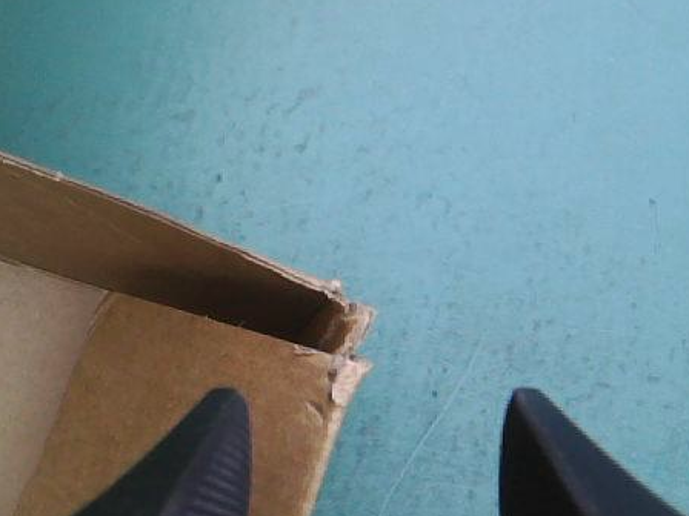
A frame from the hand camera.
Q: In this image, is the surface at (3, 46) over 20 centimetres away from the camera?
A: Yes
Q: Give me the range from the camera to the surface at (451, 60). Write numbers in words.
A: Thirty centimetres
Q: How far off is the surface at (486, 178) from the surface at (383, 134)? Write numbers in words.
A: Four centimetres
